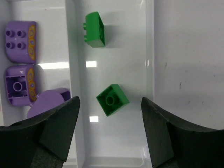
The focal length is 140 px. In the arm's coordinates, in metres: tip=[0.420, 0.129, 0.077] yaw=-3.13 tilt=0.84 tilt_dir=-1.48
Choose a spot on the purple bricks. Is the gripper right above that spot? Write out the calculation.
Purple bricks: pixel (20, 66)
Spot straight below the gripper: (113, 95)
Gap right in the picture ≈ -0.133 m
Gap up in the picture ≈ 0.040 m
Picture right, in the arm's axes = (cos(yaw), sin(yaw)) = (cos(-3.13), sin(-3.13)) = (-1.000, -0.012)
Picture up, in the arm's axes = (-sin(yaw), cos(yaw)) = (0.012, -1.000)
Move = gap right * picture right + gap up * picture up = -0.133 * (-1.000, -0.012) + 0.040 * (0.012, -1.000) = (0.133, -0.038) m
Goal = tip + move = (0.420, 0.129) + (0.133, -0.038) = (0.553, 0.091) m
Distance to move = sqrt(0.133^2 + (-0.038)^2) = 0.138 m
Lined up (within 0.02 m)? 0.138 >= 0.02, so no
